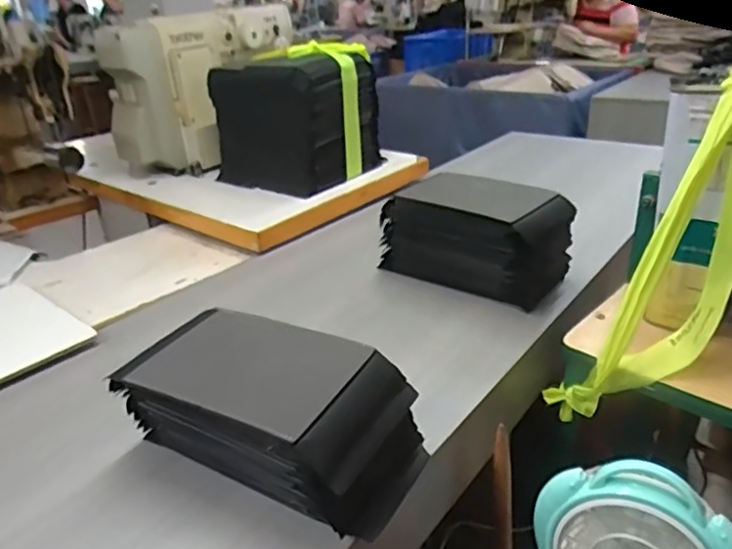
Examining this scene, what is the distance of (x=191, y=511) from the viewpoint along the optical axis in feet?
1.930

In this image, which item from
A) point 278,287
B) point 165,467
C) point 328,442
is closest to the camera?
point 328,442

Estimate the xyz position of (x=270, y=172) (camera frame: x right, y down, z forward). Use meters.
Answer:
(-0.227, -0.242, 1.359)

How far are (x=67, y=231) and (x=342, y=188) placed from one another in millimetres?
806

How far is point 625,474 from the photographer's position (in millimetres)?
697

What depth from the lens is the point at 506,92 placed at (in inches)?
103.65

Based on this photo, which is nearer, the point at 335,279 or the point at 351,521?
the point at 351,521

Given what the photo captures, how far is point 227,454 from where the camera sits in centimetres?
58.3

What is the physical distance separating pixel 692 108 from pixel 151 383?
694 millimetres

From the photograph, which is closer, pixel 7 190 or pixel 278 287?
pixel 278 287

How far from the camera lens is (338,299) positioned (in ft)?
3.273

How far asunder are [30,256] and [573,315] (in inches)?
41.20

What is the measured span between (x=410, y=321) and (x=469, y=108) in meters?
2.010

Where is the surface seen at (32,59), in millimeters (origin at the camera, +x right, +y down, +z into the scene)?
(-715, -462, 1228)

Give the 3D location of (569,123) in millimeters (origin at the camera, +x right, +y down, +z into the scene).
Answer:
(875, -650, 2479)

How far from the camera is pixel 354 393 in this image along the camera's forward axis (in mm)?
566

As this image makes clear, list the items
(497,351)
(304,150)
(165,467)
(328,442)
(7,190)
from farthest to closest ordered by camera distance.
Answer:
(7,190)
(304,150)
(497,351)
(165,467)
(328,442)

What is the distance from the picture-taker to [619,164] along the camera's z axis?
1434 mm

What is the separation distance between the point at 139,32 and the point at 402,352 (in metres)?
1.009

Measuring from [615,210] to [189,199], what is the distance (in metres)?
0.998

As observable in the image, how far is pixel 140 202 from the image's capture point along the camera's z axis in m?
1.499

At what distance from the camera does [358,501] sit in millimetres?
560

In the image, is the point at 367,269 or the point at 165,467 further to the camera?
the point at 367,269
